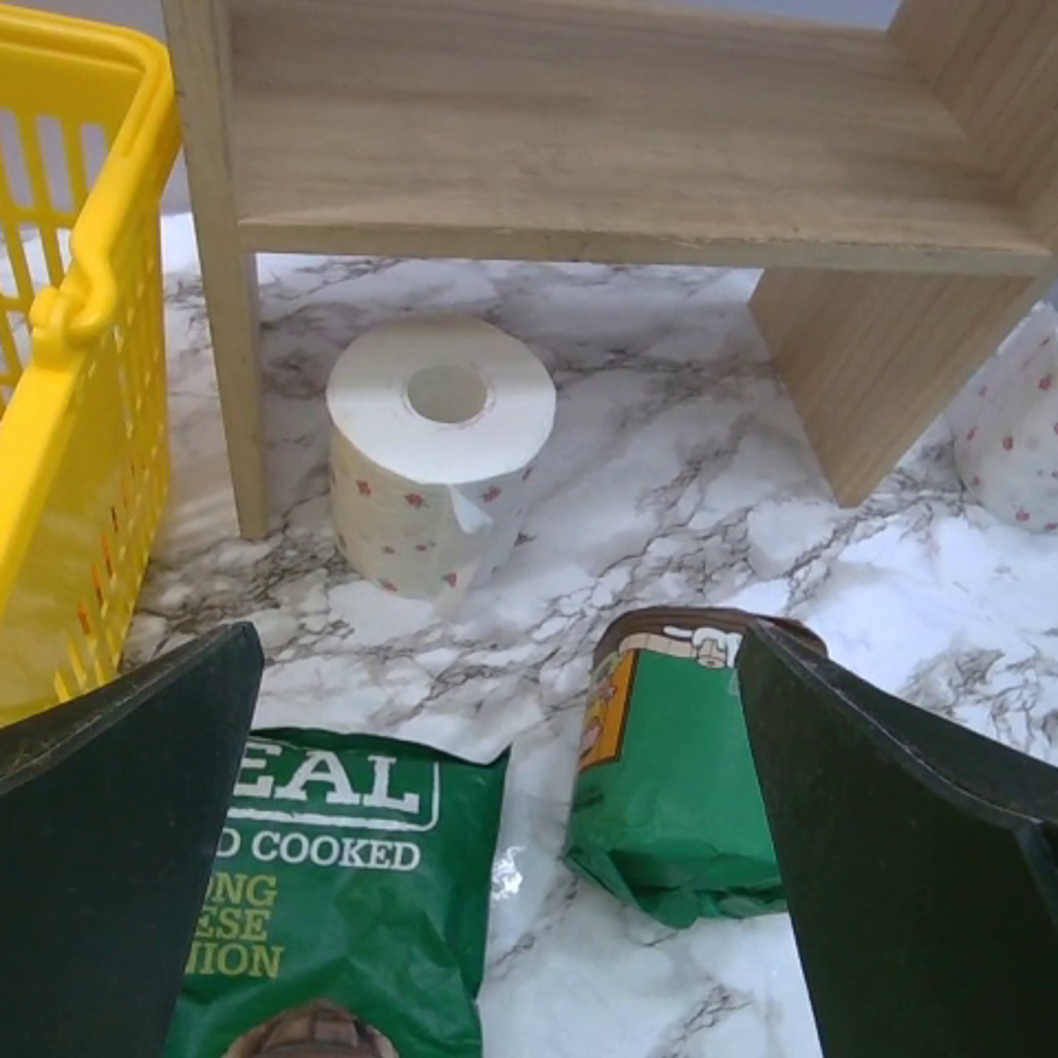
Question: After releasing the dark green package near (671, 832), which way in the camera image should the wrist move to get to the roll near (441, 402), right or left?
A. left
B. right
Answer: A. left

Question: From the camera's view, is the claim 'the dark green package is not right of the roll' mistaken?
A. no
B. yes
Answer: B. yes

